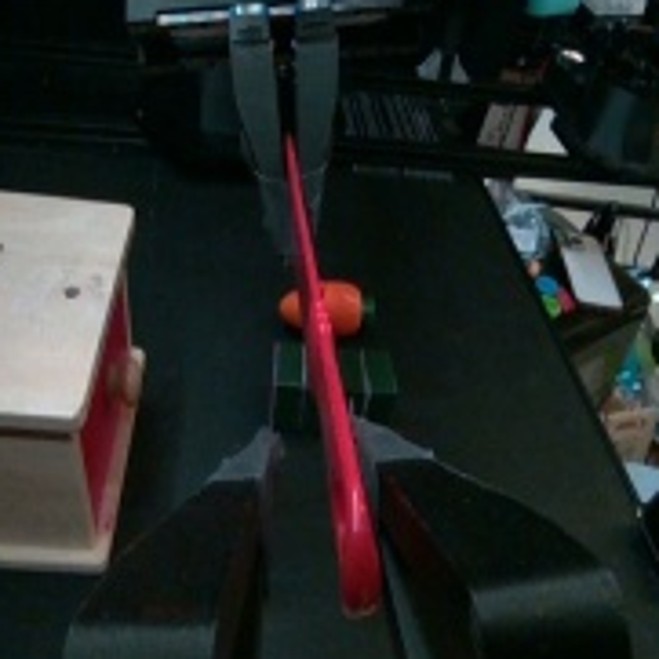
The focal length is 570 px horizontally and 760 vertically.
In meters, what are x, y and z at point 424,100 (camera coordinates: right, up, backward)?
(0.154, 0.282, -0.956)

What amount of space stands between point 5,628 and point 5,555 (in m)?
0.034

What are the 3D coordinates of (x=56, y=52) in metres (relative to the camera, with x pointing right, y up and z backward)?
(-0.404, 0.307, -0.833)

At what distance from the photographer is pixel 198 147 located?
2.254 feet

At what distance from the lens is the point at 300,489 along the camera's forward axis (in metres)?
0.440

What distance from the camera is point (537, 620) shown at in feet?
0.237

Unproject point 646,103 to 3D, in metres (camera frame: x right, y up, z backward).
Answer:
(0.442, 0.236, -0.822)

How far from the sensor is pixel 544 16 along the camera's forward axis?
109.2 centimetres

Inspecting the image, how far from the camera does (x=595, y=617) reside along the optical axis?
7.3 centimetres

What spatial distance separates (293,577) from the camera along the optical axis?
0.394m

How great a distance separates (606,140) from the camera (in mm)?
856

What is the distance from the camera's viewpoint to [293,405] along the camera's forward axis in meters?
0.458

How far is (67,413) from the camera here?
290 mm
